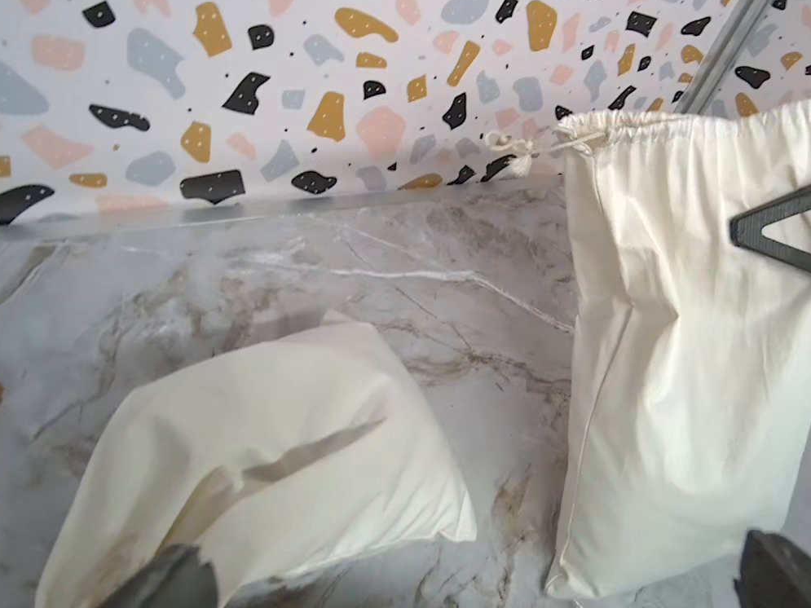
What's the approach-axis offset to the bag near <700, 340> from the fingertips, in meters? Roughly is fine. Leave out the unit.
0.20
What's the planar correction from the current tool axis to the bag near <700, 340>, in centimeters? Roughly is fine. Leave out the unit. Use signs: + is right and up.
(13, -10)
